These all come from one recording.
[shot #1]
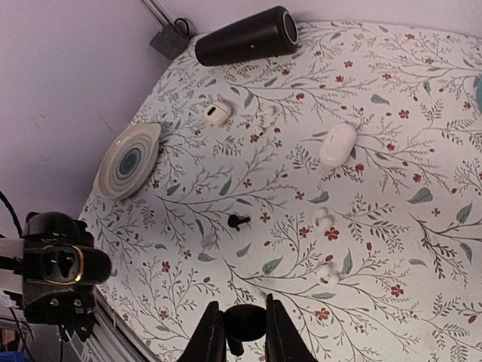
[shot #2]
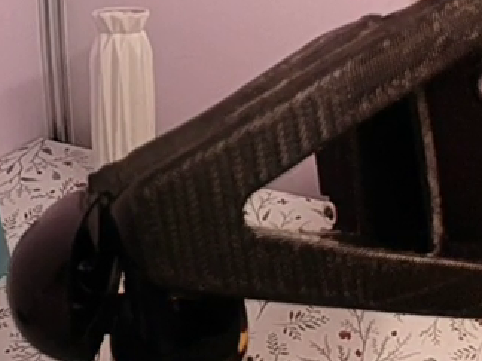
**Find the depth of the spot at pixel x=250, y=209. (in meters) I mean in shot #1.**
The camera is 0.358 meters from the spot at pixel x=250, y=209.

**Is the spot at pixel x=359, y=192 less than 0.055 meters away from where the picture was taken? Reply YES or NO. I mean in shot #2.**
NO

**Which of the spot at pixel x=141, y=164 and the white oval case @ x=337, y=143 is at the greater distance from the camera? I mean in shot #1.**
Probably the spot at pixel x=141, y=164.

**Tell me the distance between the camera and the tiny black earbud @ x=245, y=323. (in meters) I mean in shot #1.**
Somewhere near 0.080 meters.

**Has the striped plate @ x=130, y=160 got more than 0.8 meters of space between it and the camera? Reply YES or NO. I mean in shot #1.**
NO

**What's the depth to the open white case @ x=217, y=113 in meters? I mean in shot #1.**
It's roughly 0.445 meters from the lens.

